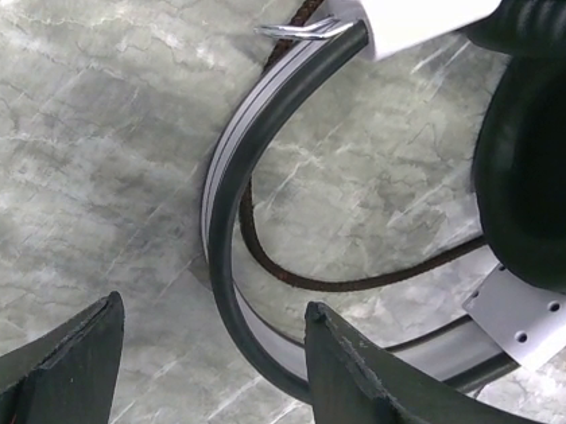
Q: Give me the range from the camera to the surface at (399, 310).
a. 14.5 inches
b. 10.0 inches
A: b.
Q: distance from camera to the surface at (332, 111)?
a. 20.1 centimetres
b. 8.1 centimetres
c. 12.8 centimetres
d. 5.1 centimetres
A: a.
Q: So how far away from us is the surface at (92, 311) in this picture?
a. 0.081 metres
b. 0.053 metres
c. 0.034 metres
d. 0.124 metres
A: d.
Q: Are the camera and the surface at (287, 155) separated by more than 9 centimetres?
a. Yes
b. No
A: a.
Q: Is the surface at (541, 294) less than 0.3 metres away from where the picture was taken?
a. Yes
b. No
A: a.
